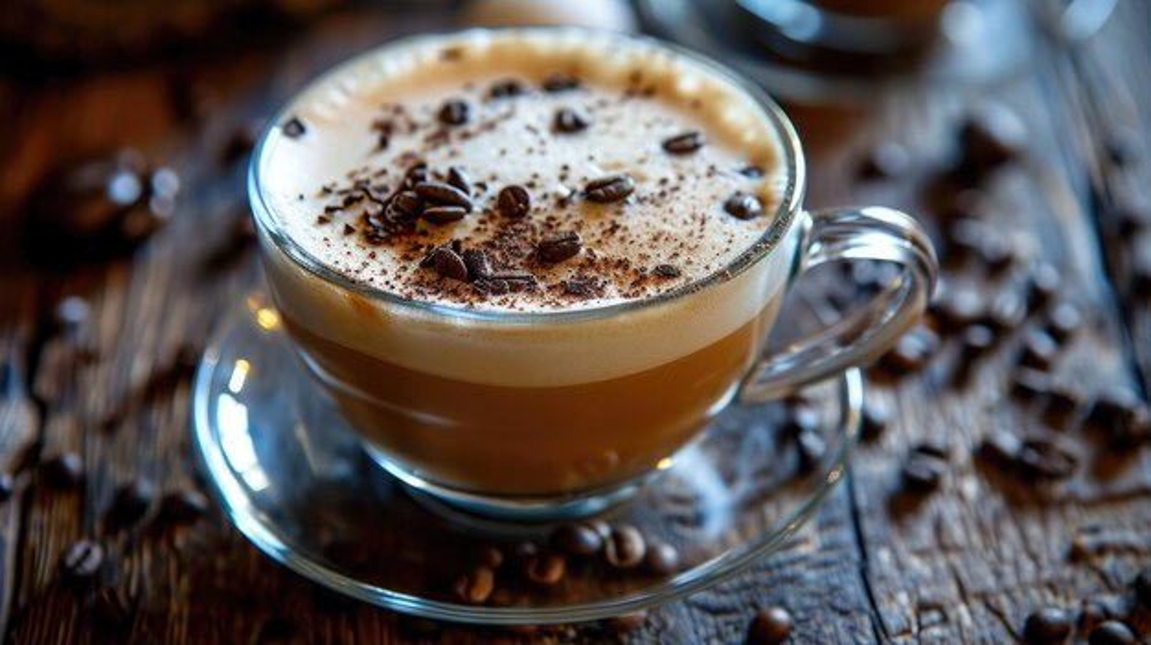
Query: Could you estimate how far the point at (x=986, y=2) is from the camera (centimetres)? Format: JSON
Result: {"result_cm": 52.9}
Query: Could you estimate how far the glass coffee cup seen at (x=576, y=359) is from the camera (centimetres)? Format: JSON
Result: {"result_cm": 32.3}
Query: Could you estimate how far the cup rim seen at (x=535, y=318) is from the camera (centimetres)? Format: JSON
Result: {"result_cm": 31.7}
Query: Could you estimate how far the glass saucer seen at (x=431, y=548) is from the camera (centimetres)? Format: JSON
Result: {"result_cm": 35.9}
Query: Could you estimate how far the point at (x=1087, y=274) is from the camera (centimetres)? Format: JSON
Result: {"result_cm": 44.3}
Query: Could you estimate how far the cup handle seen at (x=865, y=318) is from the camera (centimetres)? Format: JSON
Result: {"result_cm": 37.0}
